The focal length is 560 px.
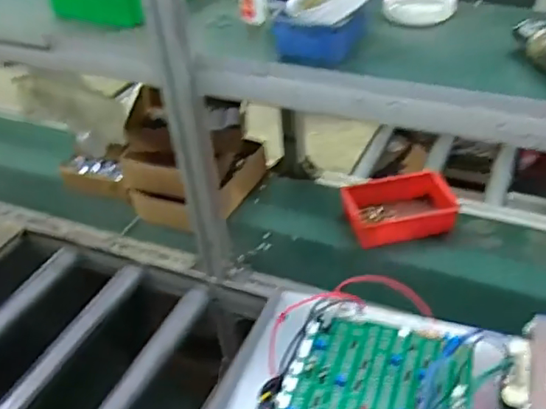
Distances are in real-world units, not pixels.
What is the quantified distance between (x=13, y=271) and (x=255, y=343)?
74.3cm

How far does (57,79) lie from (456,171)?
913 mm

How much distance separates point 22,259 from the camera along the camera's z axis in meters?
1.131

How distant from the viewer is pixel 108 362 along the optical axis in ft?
3.689

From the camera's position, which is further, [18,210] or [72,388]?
[18,210]

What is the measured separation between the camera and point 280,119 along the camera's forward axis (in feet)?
3.836

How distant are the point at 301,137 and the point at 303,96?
1.250 feet

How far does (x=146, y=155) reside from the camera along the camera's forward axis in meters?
1.106

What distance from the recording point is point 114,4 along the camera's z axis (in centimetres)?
84.3

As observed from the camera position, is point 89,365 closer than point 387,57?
No

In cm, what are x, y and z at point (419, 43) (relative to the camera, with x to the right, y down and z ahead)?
(21.1, -23.1, 80.6)

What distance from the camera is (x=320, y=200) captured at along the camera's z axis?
1161mm

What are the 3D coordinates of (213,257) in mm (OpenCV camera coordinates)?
(-99, 90, 947)

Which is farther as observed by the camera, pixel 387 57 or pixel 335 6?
pixel 387 57

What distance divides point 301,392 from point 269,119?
76.3 cm

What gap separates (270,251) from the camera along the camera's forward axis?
1.033 meters

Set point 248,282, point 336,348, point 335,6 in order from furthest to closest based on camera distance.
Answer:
point 248,282
point 335,6
point 336,348

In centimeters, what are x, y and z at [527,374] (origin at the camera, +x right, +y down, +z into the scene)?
(20.4, 13.6, 43.0)

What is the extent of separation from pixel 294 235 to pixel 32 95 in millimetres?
556

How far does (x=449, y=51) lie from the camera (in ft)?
2.558

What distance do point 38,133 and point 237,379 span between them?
1.348 meters

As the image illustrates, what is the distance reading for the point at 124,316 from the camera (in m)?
1.148

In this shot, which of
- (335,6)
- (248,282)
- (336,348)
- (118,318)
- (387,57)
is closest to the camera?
(336,348)
